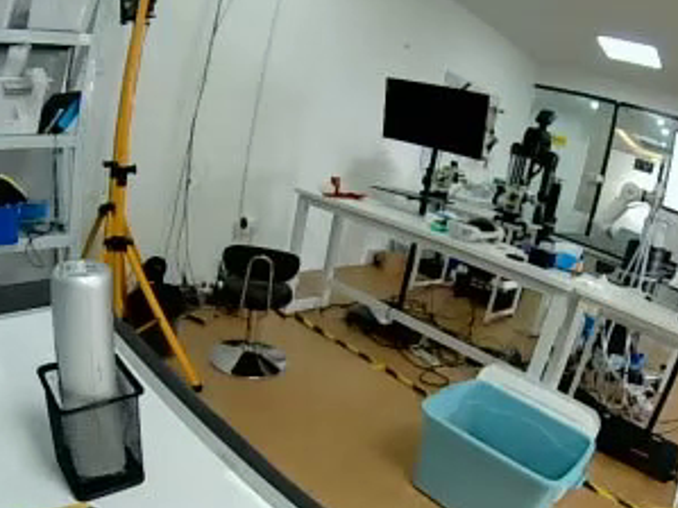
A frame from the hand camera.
**Question:** farther from camera: the spot at (221, 116) or the spot at (536, 96)? Reply in plain English.
**Answer:** the spot at (536, 96)

**Question:** In terms of distance to the camera, which is greater: the spot at (268, 227) or the spot at (438, 500)? Reply in plain English.
**Answer:** The spot at (268, 227) is the more distant one.

**Question:** How far away does the spot at (522, 105) sit from the point where this was shot? Reply in plain English.
**Answer:** 5.43 m, roughly.

**Question:** From the camera, how far is the spot at (583, 57)? Reply in plain English.
**Answer:** Around 4.57 m.

